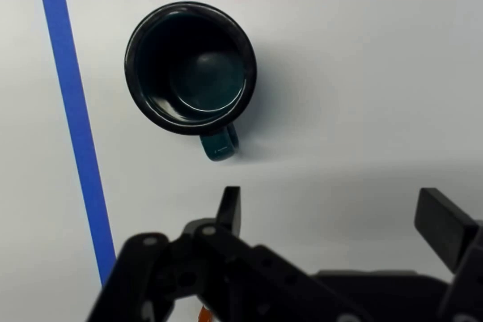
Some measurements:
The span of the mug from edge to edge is 102 mm.
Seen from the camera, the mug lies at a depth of 331 mm.
